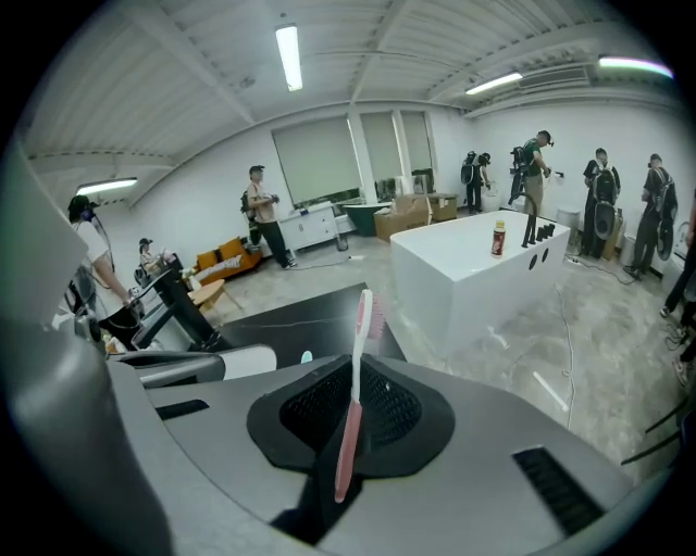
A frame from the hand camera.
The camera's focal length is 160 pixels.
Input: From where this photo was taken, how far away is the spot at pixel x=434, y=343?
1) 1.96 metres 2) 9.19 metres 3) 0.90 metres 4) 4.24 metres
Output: 3) 0.90 metres
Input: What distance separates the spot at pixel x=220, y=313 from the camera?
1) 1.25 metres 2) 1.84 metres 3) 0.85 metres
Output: 2) 1.84 metres
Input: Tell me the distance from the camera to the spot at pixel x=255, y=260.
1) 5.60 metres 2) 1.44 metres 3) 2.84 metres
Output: 3) 2.84 metres
